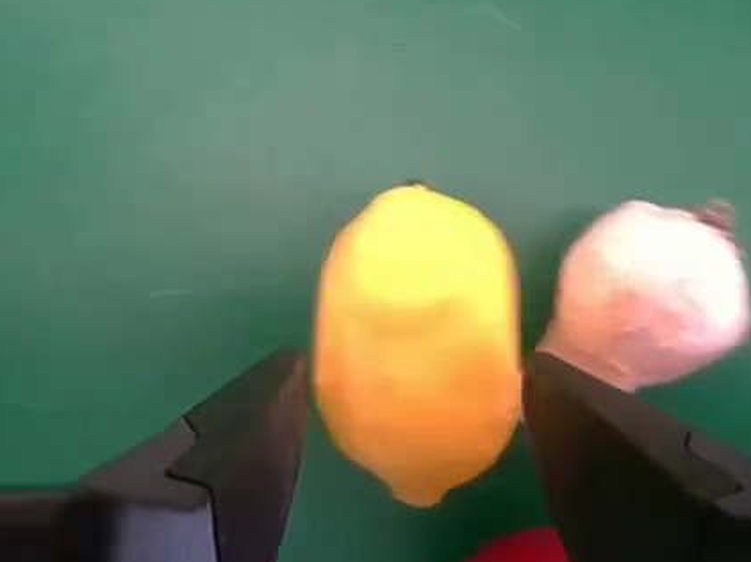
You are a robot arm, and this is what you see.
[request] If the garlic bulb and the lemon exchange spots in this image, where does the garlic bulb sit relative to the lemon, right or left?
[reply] left
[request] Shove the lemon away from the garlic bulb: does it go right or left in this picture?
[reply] left
